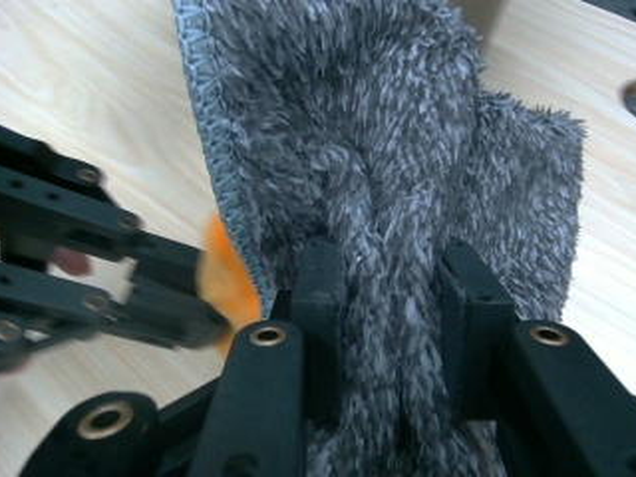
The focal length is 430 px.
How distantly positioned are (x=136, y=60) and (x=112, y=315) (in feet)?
0.94

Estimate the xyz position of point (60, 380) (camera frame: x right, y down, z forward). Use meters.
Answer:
(-0.136, 0.075, 0.236)

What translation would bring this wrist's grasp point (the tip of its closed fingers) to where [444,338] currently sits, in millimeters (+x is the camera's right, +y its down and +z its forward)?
(9, 12, -26)

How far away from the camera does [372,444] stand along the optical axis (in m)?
0.08

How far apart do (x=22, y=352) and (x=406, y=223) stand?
0.355ft

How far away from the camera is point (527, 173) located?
0.12 m

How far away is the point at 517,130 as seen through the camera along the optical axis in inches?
4.74

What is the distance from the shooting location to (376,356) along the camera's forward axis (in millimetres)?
85

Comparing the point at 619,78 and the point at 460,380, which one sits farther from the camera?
the point at 619,78

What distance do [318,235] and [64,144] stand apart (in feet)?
0.95

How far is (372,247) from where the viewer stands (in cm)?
9.2

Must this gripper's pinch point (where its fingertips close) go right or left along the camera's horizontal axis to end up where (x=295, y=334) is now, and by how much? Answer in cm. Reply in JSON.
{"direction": "left", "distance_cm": 2.0}

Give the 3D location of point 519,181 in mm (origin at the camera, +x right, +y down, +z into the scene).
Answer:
(58, -16, 120)

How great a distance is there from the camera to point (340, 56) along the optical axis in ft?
0.32

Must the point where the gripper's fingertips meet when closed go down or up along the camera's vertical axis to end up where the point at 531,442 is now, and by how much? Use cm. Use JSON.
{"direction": "down", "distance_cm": 2.2}

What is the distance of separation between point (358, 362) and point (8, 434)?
22.5 centimetres

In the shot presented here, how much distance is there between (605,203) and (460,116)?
223mm

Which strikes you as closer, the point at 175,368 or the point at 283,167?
the point at 283,167

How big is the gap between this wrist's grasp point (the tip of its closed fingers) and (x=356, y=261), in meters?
0.02

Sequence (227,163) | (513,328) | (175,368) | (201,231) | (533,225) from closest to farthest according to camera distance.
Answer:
(513,328), (227,163), (533,225), (175,368), (201,231)

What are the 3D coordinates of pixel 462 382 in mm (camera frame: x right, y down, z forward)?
(27, 27, 78)

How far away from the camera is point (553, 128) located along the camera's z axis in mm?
120

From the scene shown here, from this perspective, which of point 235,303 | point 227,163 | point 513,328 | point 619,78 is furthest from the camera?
point 619,78

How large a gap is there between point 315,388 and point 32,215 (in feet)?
0.39

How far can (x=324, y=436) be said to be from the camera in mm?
79

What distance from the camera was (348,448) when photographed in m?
0.08

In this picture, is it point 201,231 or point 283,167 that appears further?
point 201,231
